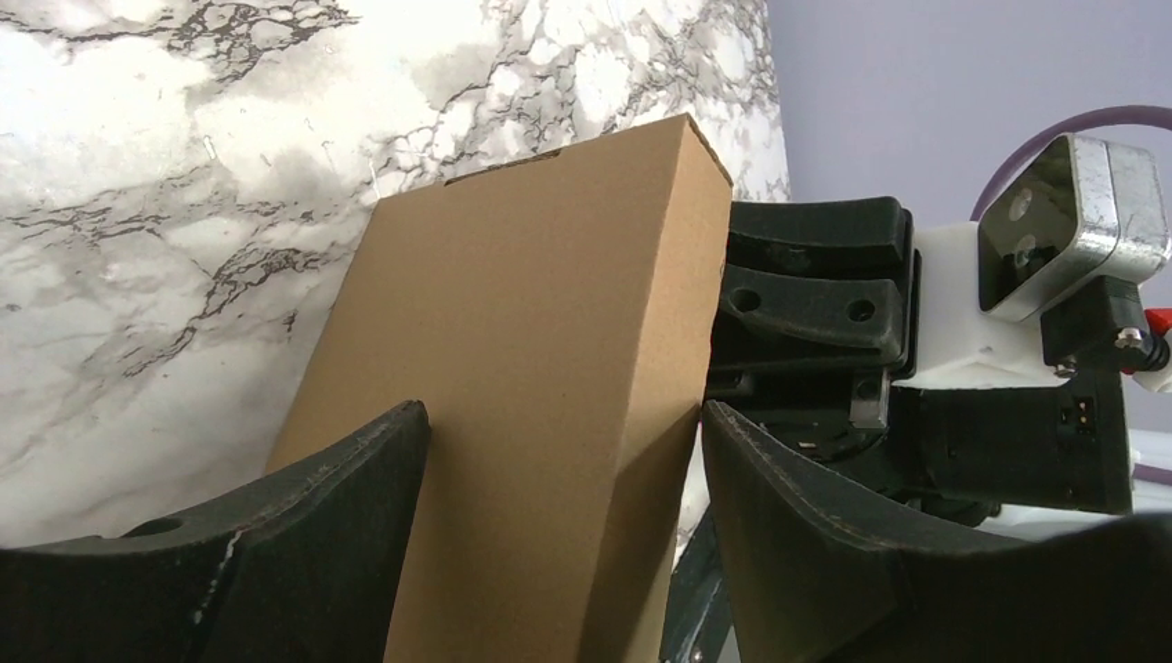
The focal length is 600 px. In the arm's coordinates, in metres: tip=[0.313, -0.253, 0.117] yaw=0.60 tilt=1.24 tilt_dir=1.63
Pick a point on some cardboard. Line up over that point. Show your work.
Cardboard: at (527, 304)
Spot straight below the gripper: (562, 414)
Offset right in the image: about -0.005 m
Offset up in the image: about 0.028 m
Image right, in the arm's axes = (cos(yaw), sin(yaw)) = (cos(0.60), sin(0.60)) = (0.825, 0.565)
Image up, in the arm's axes = (-sin(yaw), cos(yaw)) = (-0.565, 0.825)
Move = offset right * image right + offset up * image up = -0.005 * (0.825, 0.565) + 0.028 * (-0.565, 0.825) = (-0.020, 0.020) m
New position = tip + move = (0.313, -0.253) + (-0.020, 0.020) = (0.293, -0.233) m
Length of the move = sqrt((-0.020)^2 + 0.020^2) = 0.028 m
Already lined up (within 0.02 m)? 0.028 >= 0.02, so no
